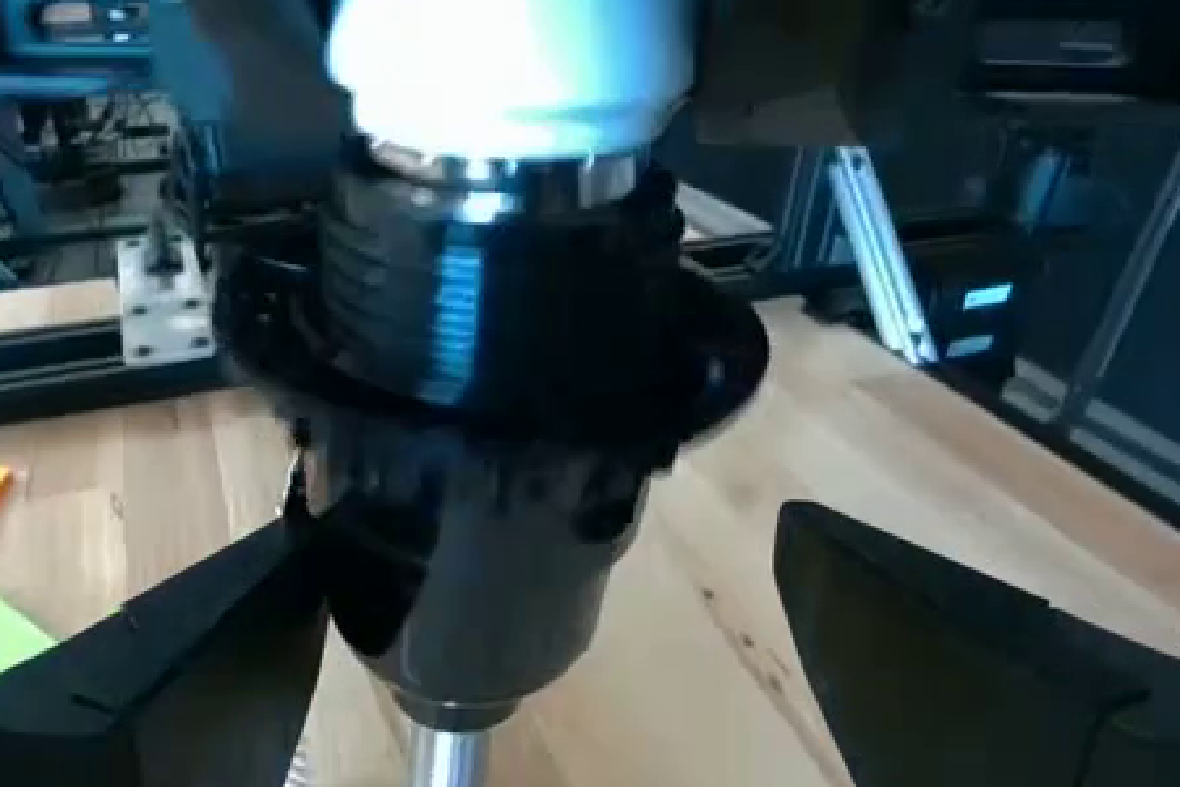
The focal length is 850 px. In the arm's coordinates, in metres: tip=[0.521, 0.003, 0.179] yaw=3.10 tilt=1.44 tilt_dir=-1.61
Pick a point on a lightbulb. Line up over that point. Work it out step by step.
Lightbulb: pixel (498, 22)
Where the gripper would land: below the picture
Gap right in the picture ≈ -0.006 m
Gap up in the picture ≈ -0.013 m, ignoring height (the point only appears above the landing spot because of the viewpoint)
Picture right, in the arm's axes = (cos(yaw), sin(yaw)) = (cos(3.10), sin(3.10)) = (-0.999, 0.042)
Picture up, in the arm's axes = (-sin(yaw), cos(yaw)) = (-0.042, -0.999)
Move = gap right · picture right + gap up · picture up = -0.006 · (-0.999, 0.042) + (-0.013) · (-0.042, -0.999) = (0.007, 0.013) m
New position = tip + move = (0.521, 0.003) + (0.007, 0.013) = (0.528, 0.016) m
Distance to move = √(0.007² + 0.013²) = 0.015 m
Lined up before moving (within 0.02 m)? 0.015 < 0.02, so yes
